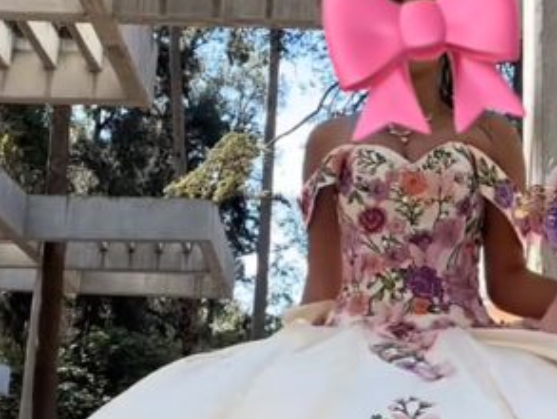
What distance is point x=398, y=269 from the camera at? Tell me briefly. 3.40 m.
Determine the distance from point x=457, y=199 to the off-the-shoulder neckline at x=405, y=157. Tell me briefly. It comes to 0.13 m.
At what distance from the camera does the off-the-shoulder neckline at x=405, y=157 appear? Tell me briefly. Roughly 3.55 m from the viewpoint.
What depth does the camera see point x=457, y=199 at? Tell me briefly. Point x=457, y=199 sits about 3.50 m away.
